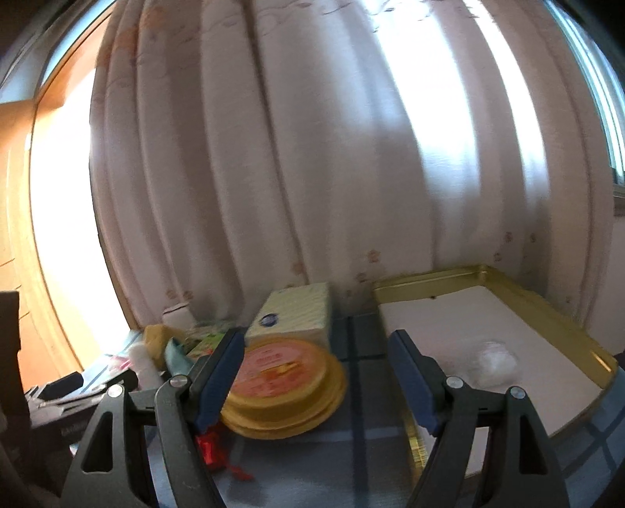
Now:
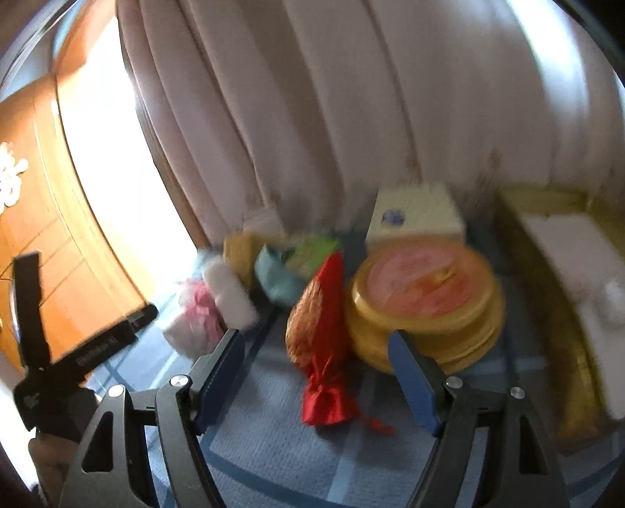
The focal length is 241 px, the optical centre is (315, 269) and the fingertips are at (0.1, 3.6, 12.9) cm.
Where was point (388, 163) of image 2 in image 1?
[278, 270]
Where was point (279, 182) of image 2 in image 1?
[191, 282]
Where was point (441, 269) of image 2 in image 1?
[286, 363]
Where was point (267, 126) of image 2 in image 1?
[182, 235]
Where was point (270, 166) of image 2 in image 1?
[184, 268]
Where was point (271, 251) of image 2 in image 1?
[175, 343]
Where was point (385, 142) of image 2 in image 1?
[275, 253]
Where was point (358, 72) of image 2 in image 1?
[254, 192]
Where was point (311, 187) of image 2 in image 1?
[217, 289]
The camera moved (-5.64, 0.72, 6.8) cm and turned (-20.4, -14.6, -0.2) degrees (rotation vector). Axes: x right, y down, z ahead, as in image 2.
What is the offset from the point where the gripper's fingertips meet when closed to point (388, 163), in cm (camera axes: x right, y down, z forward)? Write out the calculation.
Same point in image 1: (278, 270)
Lens distortion: too large to triangulate
Depth by eye: about 26.9 cm
Right of the camera: about 9.1 cm
Down from the camera: about -13.0 cm
Offset = (right, down, depth) - fingertips = (9.1, -13.0, 26.9) - (0.1, 3.6, 12.9) = (9.0, -16.6, 14.0) cm
Would the fingertips close on that exact spot? no
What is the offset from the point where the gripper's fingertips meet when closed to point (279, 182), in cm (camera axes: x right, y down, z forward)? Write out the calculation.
Same point in image 1: (191, 282)
Lens distortion: too large to triangulate
Depth by eye: about 29.9 cm
Right of the camera: about -4.8 cm
Down from the camera: about -11.4 cm
Offset = (right, down, depth) - fingertips = (-4.8, -11.4, 29.9) - (0.1, 3.6, 12.9) = (-4.9, -15.0, 17.0) cm
Would the fingertips close on that exact spot? no
